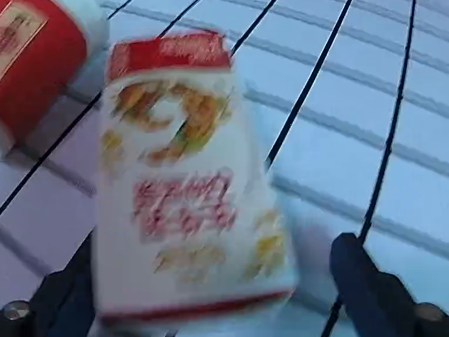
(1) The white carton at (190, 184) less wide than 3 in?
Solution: yep
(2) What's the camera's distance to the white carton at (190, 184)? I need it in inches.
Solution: 3.9 in
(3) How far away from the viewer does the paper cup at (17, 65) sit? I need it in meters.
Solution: 0.129 m
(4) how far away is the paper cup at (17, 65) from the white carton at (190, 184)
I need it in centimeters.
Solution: 9.1 cm
